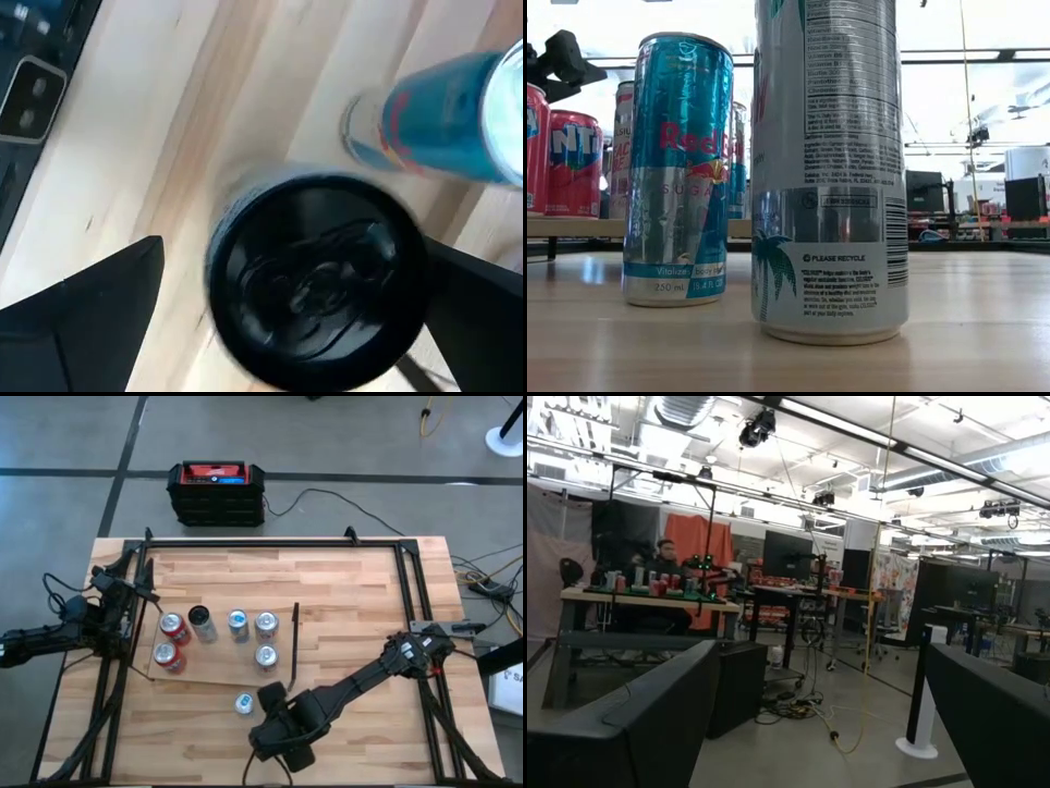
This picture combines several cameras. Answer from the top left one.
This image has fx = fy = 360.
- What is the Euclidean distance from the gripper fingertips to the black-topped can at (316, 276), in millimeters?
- 22 mm
